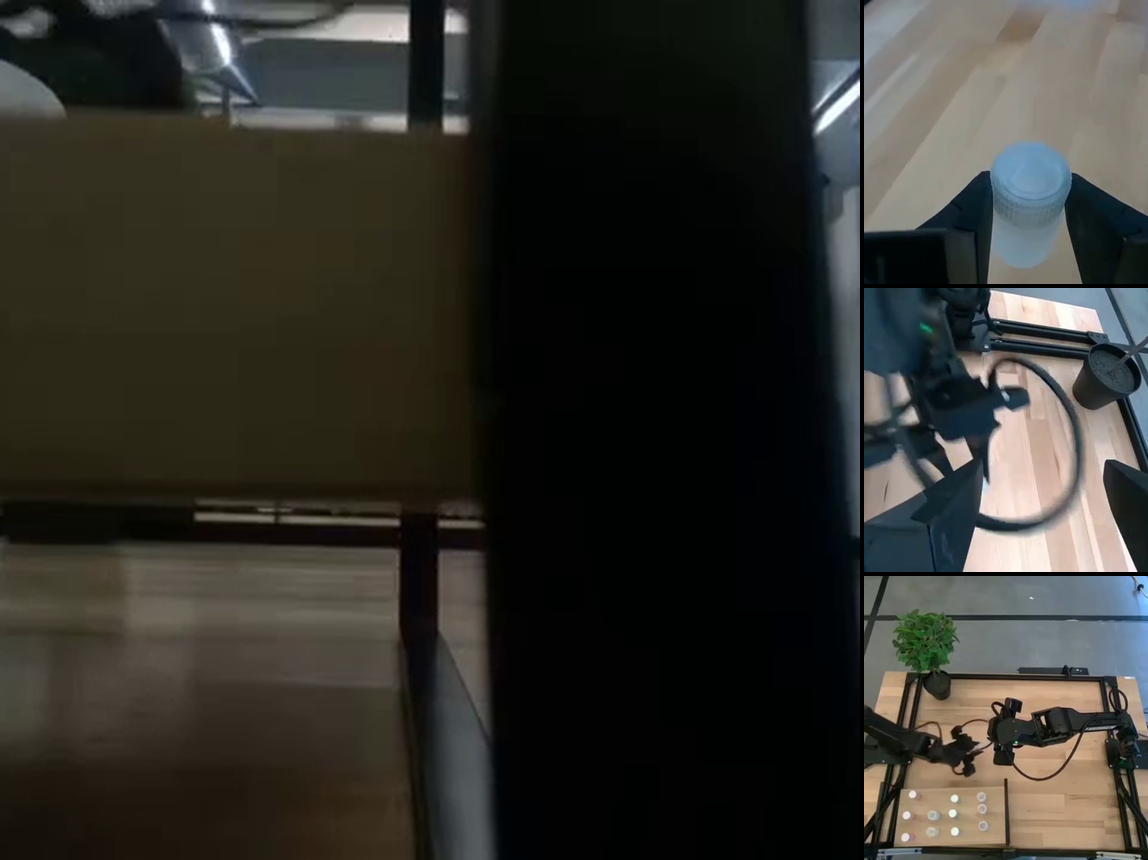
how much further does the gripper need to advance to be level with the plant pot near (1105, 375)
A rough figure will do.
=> 42 cm
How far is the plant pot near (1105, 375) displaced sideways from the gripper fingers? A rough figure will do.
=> right by 16 cm
